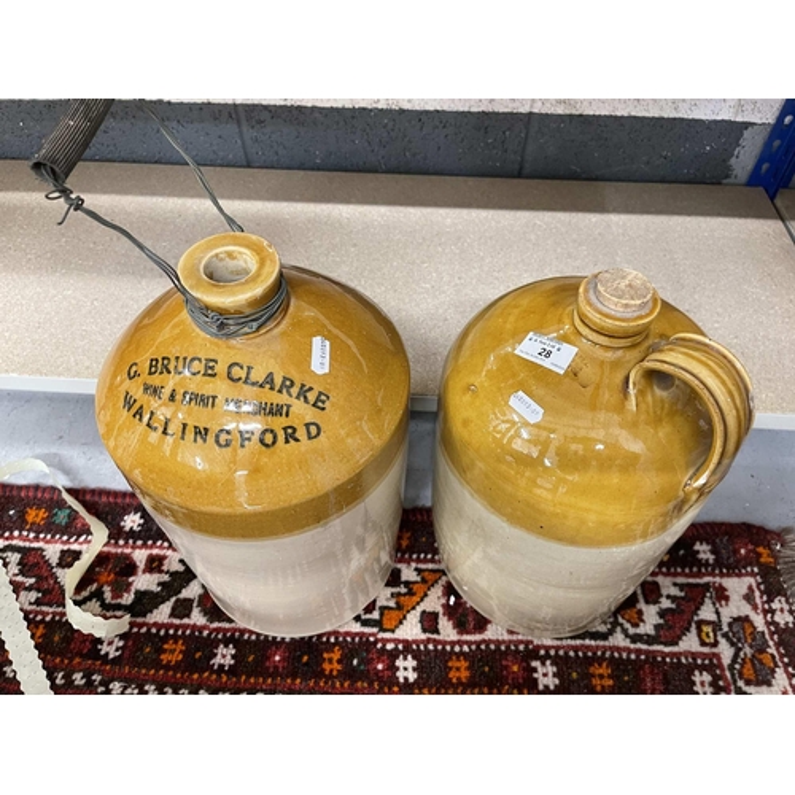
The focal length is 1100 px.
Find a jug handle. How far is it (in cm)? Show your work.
Pixel: (711, 391)
Opposite edges: (682, 334), (730, 465)
Size in the image = sqrt((730 - 682)^2 + (465 - 334)^2) = 140 px
Physical size ≈ 10.2 cm
Distance from the camera = focal length * physical size / size in the image = 1100 * 10.2 / 140 = 80.1 cm
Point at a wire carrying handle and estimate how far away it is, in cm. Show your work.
Pixel: (69, 158)
Opposite edges: (59, 123), (256, 329)
Size in the image = sqrt((256 - 59)^2 + (329 - 123)^2) = 285 px
Physical size ≈ 19.9 cm
Distance from the camera = focal length * physical size / size in the image = 1100 * 19.9 / 285 = 76.8 cm
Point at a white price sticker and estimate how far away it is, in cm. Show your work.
Pixel: (546, 352)
Opposite edges: (520, 345), (573, 358)
Size in the image = sqrt((573 - 520)^2 + (358 - 345)^2) = 55 px
Physical size ≈ 4.2 cm
Distance from the camera = focal length * physical size / size in the image = 1100 * 4.2 / 55 = 84.0 cm
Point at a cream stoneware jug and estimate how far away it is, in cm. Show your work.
Pixel: (264, 436)
Opposite edges: (207, 239), (325, 630)
Size in the image = sqrt((325 - 207)^2 + (630 - 239)^2) = 408 px
Physical size ≈ 31.5 cm
Distance from the camera = focal length * physical size / size in the image = 1100 * 31.5 / 408 = 84.9 cm
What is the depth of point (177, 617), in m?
1.149
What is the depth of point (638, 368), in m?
0.823
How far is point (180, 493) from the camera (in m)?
0.842
